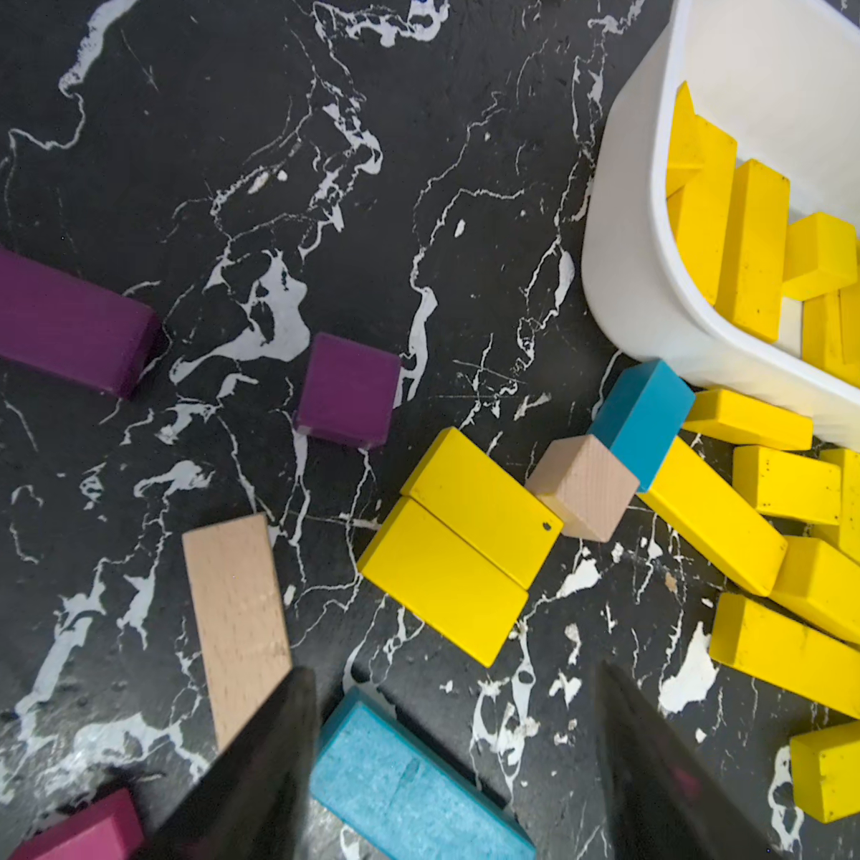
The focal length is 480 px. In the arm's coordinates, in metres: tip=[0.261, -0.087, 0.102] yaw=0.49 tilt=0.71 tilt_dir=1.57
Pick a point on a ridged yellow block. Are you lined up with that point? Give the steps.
Ridged yellow block: pixel (418, 562)
Going straight down, the gripper lands at: (368, 599)
Error right in the picture: about 0.014 m
Error up in the picture: about 0.014 m
Picture right, in the arm's axes = (cos(yaw), sin(yaw)) = (cos(0.49), sin(0.49)) = (0.882, 0.471)
Picture up, in the arm's axes = (-sin(yaw), cos(yaw)) = (-0.471, 0.882)
Move = error right * picture right + error up * picture up = 0.014 * (0.882, 0.471) + 0.014 * (-0.471, 0.882) = (0.006, 0.019) m
Target = tip + move = (0.261, -0.087) + (0.006, 0.019) = (0.267, -0.068) m
Length of the move = sqrt(0.006^2 + 0.019^2) = 0.01992 m
Lined up (within 0.02 m)? 0.01992 < 0.02, so yes
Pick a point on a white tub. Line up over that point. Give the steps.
White tub: pixel (825, 109)
Going straight down, the gripper lands at: (368, 599)
Error right in the picture: about 0.217 m
Error up in the picture: about 0.215 m
Picture right, in the arm's axes = (cos(yaw), sin(yaw)) = (cos(0.49), sin(0.49)) = (0.882, 0.471)
Picture up, in the arm's axes = (-sin(yaw), cos(yaw)) = (-0.471, 0.882)
Move = error right * picture right + error up * picture up = 0.217 * (0.882, 0.471) + 0.215 * (-0.471, 0.882) = (0.090, 0.292) m
Target = tip + move = (0.261, -0.087) + (0.090, 0.292) = (0.351, 0.205) m
Length of the move = sqrt(0.090^2 + 0.292^2) = 0.306 m
Lined up before moving (within 0.02 m)? 0.306 >= 0.02, so no
